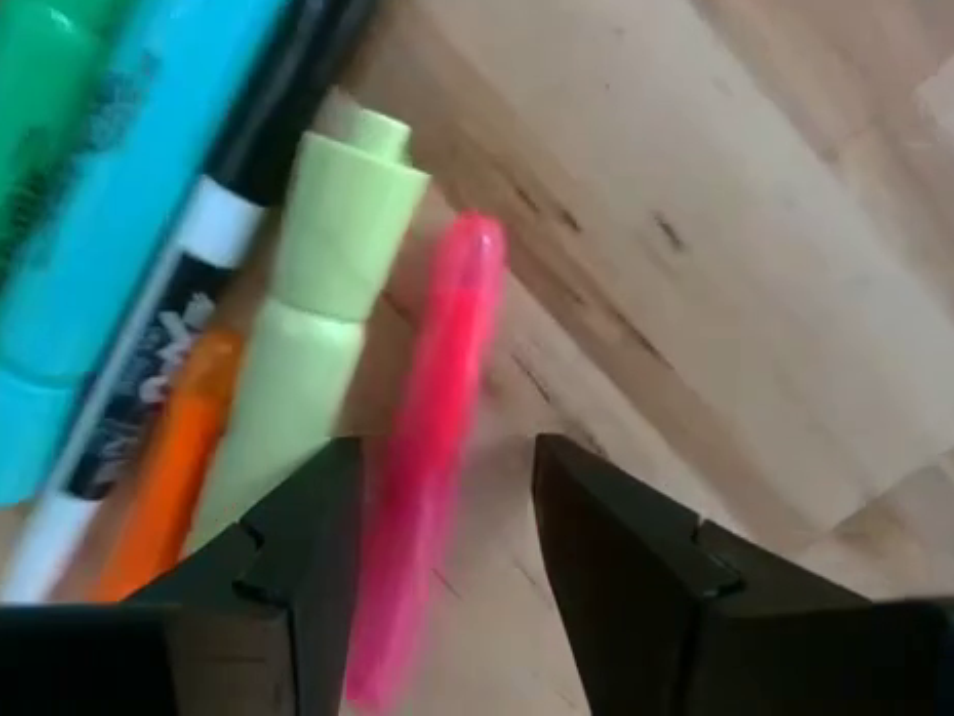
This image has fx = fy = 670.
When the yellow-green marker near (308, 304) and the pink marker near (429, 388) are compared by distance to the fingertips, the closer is the pink marker.
